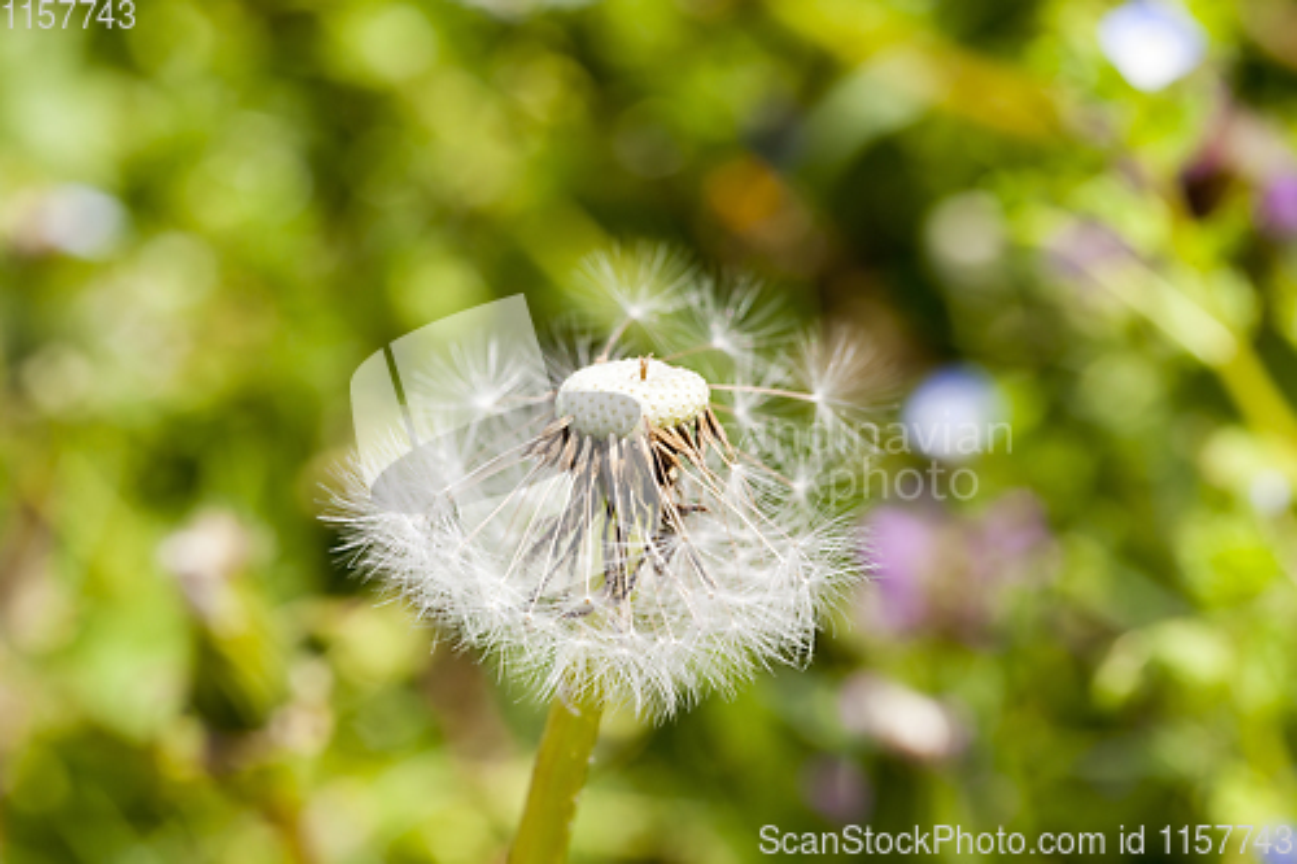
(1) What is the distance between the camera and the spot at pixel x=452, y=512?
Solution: 16.2 centimetres
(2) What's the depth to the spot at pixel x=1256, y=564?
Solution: 21.9 centimetres
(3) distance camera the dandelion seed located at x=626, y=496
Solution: 15.0 centimetres
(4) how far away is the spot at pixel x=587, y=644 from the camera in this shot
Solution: 14.9 centimetres
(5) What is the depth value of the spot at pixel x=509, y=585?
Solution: 15.5 centimetres
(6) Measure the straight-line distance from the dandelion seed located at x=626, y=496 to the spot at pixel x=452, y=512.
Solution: 1.9 centimetres
